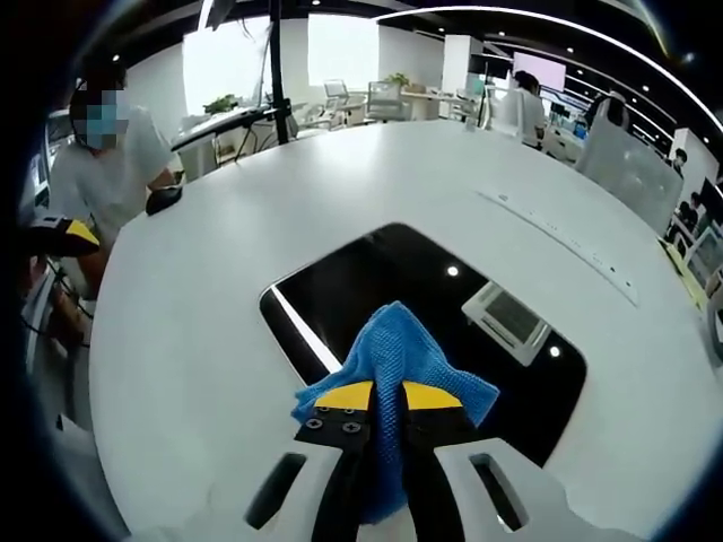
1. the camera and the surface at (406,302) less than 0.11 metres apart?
no
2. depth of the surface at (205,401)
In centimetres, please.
12.1 centimetres.
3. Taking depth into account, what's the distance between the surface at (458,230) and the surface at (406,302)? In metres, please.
About 0.123 metres.
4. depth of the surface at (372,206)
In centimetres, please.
I'd say 28.5 centimetres.
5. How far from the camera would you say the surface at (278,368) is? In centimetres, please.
The camera is 14.5 centimetres from the surface at (278,368).
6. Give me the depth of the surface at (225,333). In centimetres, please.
Its depth is about 16.1 centimetres.
